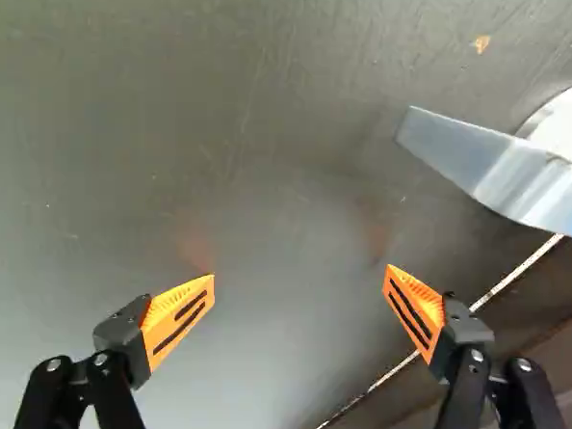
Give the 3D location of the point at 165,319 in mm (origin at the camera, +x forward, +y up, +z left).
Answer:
(111, -51, 58)

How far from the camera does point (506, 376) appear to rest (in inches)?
3.64

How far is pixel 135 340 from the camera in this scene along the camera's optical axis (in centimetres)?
10.0

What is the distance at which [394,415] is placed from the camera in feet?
0.86

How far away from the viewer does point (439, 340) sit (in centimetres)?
11.0

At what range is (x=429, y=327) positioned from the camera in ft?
0.38

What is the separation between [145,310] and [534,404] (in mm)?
167

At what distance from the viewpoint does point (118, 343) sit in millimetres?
94

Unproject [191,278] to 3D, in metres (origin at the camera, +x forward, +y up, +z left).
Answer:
(0.139, -0.038, 0.057)

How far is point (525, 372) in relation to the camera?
89 mm

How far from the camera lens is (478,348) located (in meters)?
0.10

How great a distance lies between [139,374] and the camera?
0.333ft

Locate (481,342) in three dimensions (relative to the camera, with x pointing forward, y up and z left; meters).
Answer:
(0.098, -0.058, -0.089)
